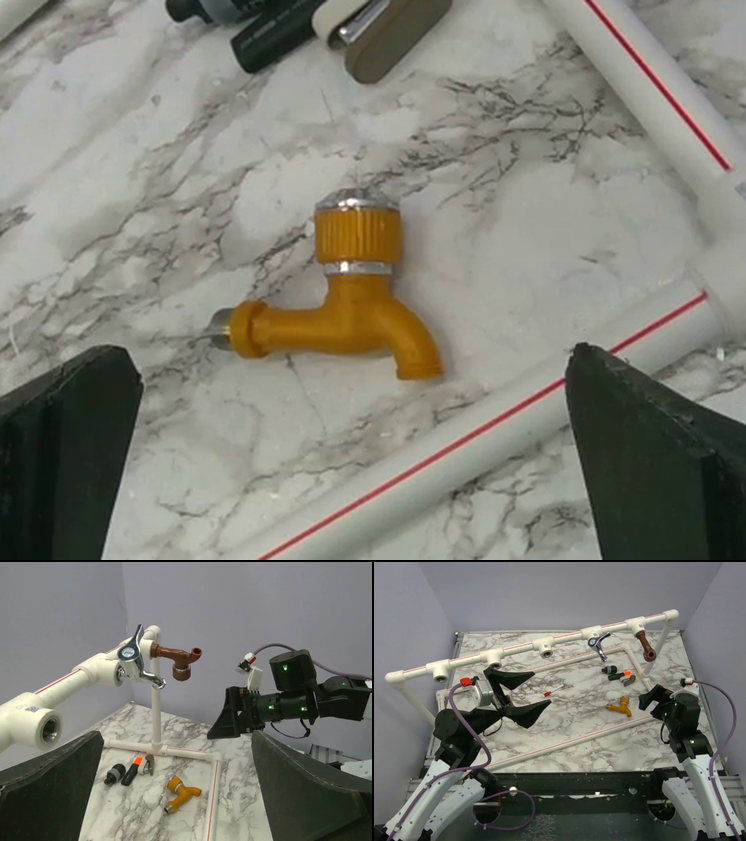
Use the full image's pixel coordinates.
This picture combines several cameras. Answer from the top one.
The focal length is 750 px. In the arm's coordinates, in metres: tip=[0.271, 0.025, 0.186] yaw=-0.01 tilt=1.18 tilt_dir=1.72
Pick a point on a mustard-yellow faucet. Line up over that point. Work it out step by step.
Mustard-yellow faucet: pixel (339, 314)
Where the gripper would land: (513, 413)
Error right in the image ~ -0.072 m
Error up in the image ~ 0.045 m
Image right, in the arm's axes = (cos(yaw), sin(yaw)) = (cos(-0.01), sin(-0.01)) = (1.000, -0.010)
Image up, in the arm's axes = (-sin(yaw), cos(yaw)) = (0.010, 1.000)
Move = error right * image right + error up * image up = -0.072 * (1.000, -0.010) + 0.045 * (0.010, 1.000) = (-0.072, 0.046) m
Target = tip + move = (0.271, 0.025) + (-0.072, 0.046) = (0.199, 0.071) m
Distance to move = sqrt((-0.072)**2 + 0.046**2) = 0.085 m
Lined up to begin with (within 0.02 m)? 0.085 >= 0.02, so no
